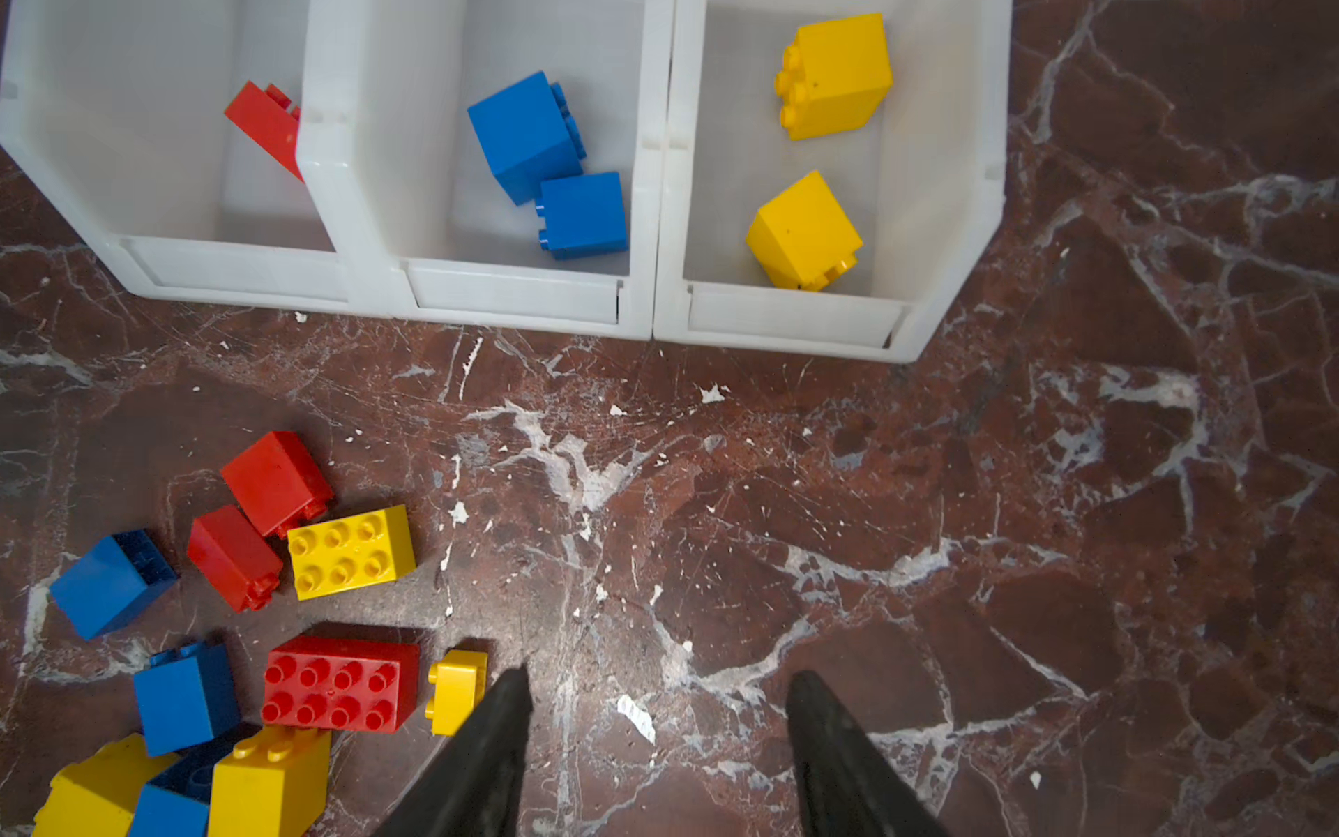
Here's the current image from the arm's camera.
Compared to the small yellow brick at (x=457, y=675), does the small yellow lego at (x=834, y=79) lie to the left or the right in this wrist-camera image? right
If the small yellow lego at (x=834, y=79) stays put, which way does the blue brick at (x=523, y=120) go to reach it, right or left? right
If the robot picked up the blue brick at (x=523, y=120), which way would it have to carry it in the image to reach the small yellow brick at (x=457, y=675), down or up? down
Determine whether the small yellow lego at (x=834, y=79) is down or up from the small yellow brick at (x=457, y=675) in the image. up
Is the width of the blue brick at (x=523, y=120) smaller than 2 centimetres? no
